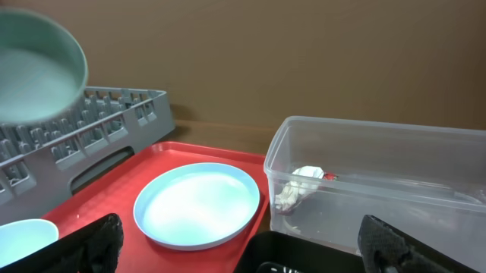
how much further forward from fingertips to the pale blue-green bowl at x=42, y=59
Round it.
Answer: Close to 0.24 m.
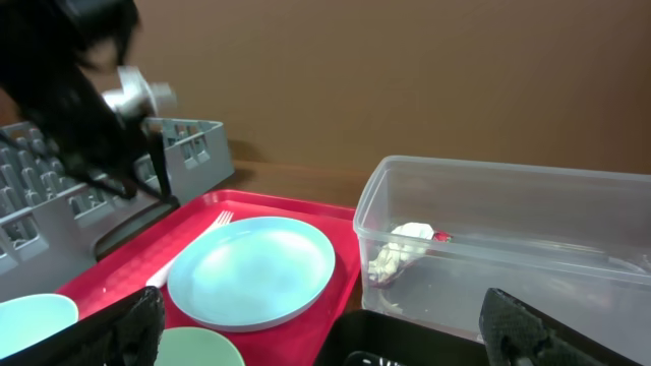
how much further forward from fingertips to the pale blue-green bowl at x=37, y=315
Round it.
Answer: Close to 0.14 m.
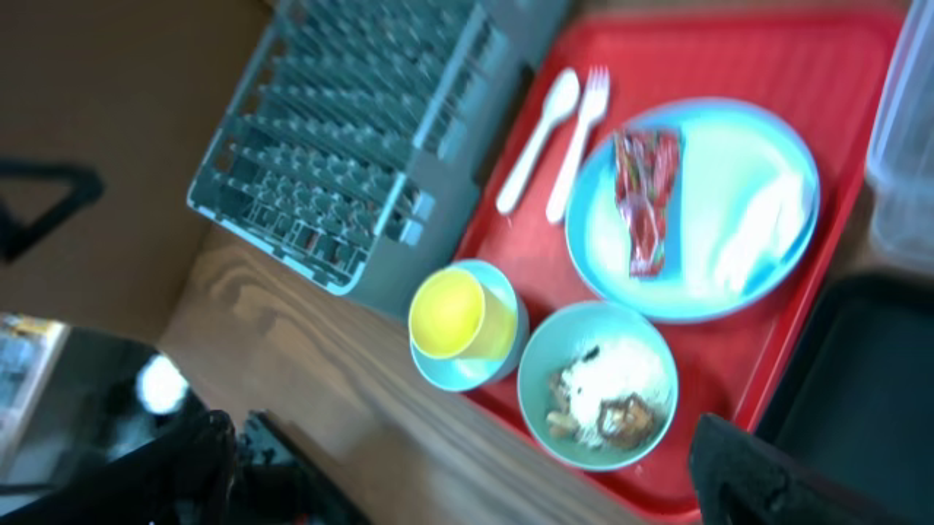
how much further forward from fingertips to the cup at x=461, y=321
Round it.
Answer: Close to 0.28 m.
